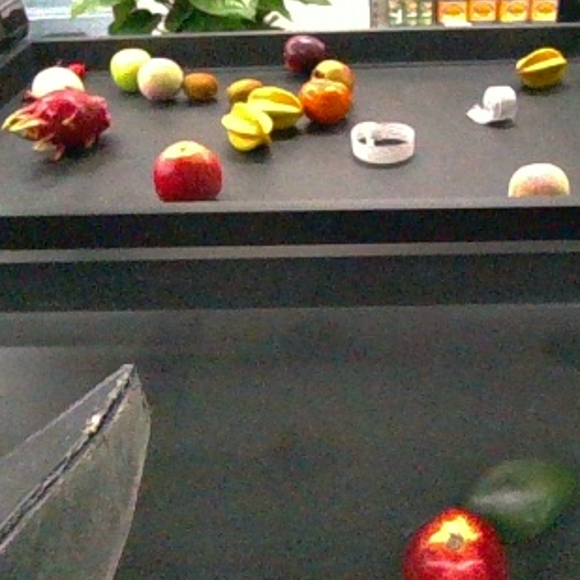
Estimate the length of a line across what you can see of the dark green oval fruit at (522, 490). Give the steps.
True size: about 5.9 cm
Opposite edges: (496, 468), (557, 520)
Size in the image = sqrt((557 - 496)^2 + (520 - 468)^2) = 80 px
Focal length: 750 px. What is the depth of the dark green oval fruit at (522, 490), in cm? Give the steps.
Depth = focal length * true size / size in the image = 750 * 5.9 / 80 = 55.3 cm
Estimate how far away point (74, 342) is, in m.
0.804
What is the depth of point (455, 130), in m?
1.260
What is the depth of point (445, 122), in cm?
128.5
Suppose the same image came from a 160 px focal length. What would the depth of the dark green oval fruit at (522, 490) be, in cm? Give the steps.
Depth = focal length * true size / size in the image = 160 * 5.9 / 80 = 11.8 cm
